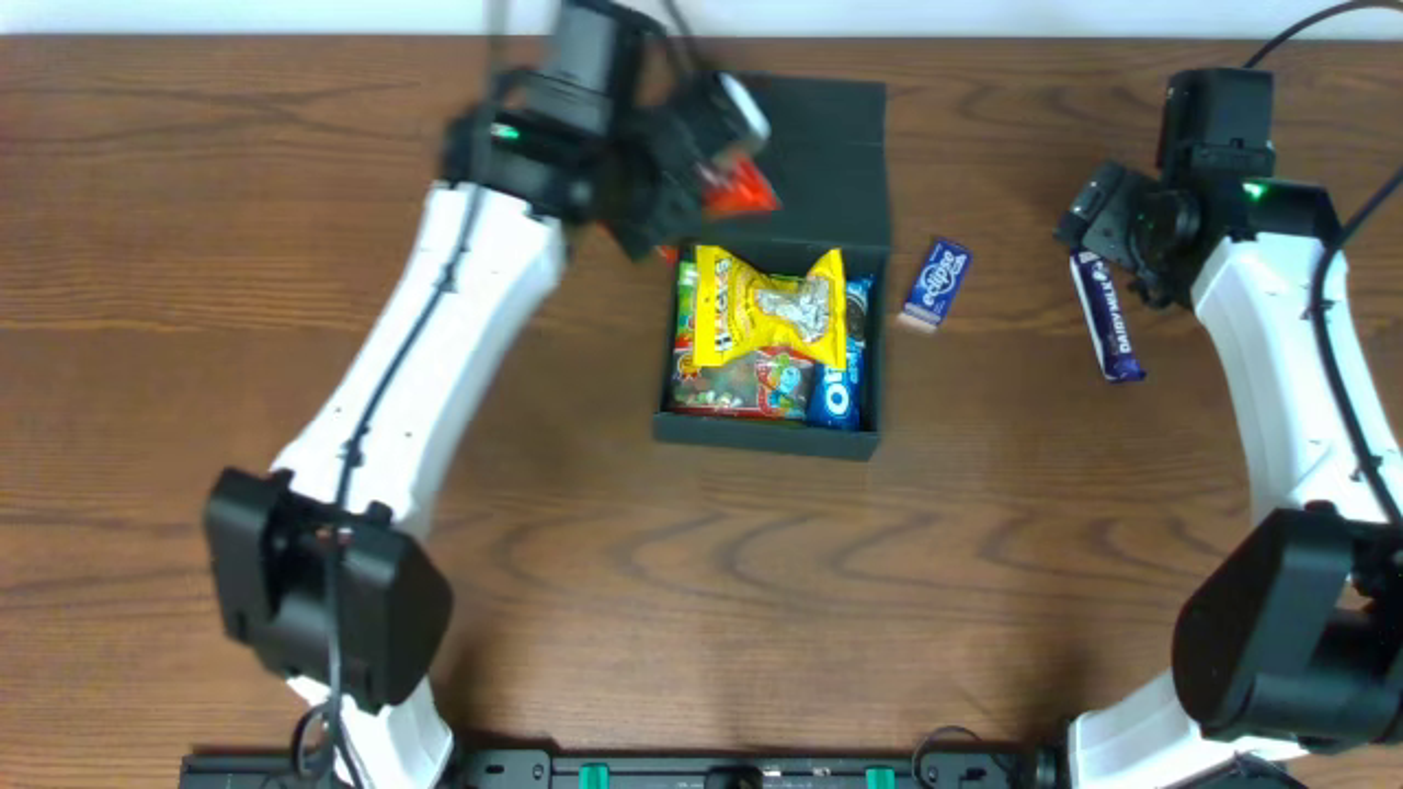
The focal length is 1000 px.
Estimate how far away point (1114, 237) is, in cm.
74.2
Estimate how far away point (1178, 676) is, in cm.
50.7
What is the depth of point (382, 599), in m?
0.428
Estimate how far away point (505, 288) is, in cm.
49.4
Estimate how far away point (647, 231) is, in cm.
69.4
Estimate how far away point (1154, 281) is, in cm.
73.8
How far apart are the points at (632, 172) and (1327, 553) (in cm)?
42.8
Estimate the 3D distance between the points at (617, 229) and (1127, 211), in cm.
37.6
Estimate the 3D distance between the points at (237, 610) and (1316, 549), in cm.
48.2
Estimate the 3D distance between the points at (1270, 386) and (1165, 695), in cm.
18.7
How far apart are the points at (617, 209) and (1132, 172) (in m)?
0.384
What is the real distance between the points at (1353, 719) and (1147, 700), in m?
0.138
